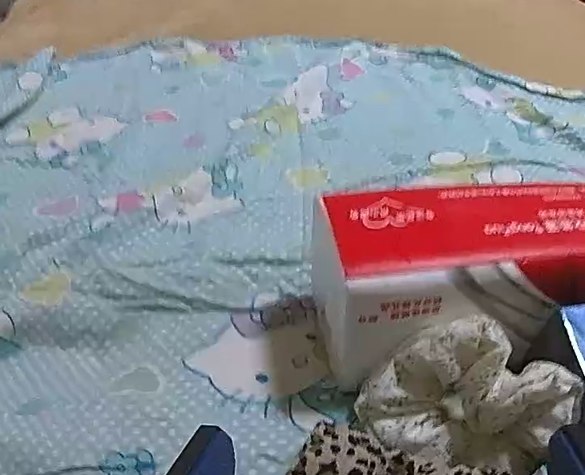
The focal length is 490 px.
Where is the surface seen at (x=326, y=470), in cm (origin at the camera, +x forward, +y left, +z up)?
(19.8, -1.2, -10.1)

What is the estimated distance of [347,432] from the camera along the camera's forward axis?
20.8cm

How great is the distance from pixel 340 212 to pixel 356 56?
1.169 ft

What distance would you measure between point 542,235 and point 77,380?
0.258 meters

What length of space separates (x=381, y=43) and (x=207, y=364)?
1.484ft

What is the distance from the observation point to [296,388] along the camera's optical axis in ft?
0.824

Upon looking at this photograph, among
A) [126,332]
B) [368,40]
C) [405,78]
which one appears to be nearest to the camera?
[126,332]

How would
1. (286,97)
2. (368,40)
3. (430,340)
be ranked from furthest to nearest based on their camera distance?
(368,40) > (286,97) > (430,340)

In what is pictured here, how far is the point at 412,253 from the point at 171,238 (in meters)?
0.174

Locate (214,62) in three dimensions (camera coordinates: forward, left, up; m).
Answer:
(0.512, 0.091, 0.190)

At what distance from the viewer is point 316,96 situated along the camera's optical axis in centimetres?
46.8

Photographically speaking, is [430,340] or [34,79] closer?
[430,340]

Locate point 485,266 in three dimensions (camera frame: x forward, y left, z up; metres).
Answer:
(0.204, -0.084, -0.012)

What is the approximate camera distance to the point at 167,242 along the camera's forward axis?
319 mm

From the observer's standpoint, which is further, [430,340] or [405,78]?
[405,78]

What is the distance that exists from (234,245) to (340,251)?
12.4 centimetres

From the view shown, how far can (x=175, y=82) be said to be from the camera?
0.486m

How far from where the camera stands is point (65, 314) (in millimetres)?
275

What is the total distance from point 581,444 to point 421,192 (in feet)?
0.561

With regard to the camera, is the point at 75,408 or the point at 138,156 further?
the point at 138,156

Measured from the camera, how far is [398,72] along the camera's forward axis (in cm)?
51.4

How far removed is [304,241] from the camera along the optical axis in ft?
1.071

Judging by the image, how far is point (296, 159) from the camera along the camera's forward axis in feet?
1.305
